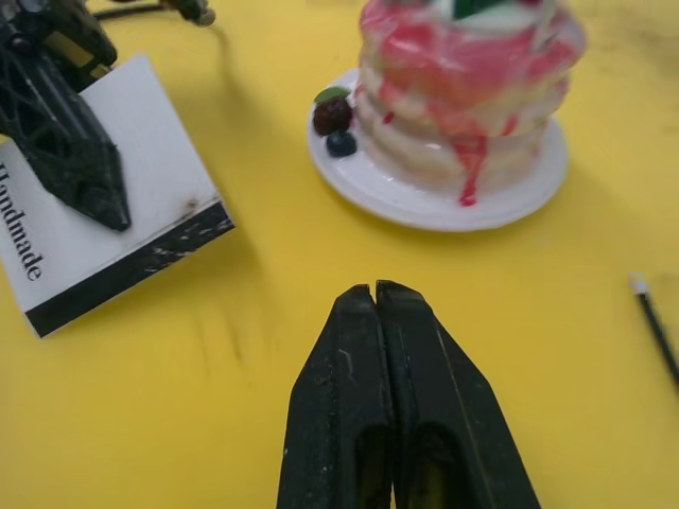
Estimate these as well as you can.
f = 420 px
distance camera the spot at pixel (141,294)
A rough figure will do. roughly 16 centimetres
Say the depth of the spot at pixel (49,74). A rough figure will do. roughly 15 centimetres
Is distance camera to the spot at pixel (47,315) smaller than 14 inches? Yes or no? yes
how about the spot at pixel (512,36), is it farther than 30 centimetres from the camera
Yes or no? no
